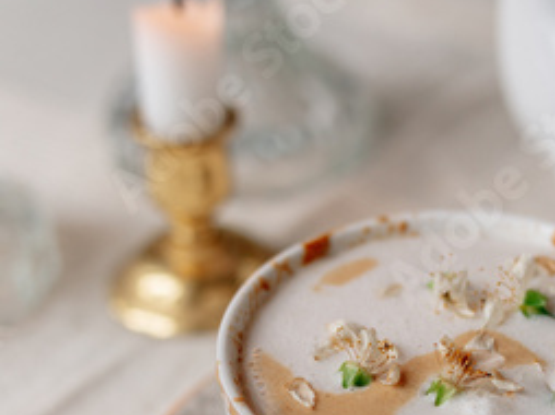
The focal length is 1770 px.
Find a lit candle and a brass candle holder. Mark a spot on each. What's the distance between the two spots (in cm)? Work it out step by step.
Lit candle: at (175, 31), depth ≈ 50.1 cm
Brass candle holder: at (189, 243), depth ≈ 53.4 cm
Gap across the image ≈ 5.8 cm
Depth gap = 53.4 - 50.1 = 3.3 cm
Distance = √(gap across the image² + depth gap²) = √(5.8² + 3.3²) = 6.7 cm
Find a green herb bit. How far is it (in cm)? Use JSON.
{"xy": [542, 311], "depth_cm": 40.5}
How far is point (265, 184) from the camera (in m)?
0.580
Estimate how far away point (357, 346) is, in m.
0.392
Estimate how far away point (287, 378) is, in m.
0.389
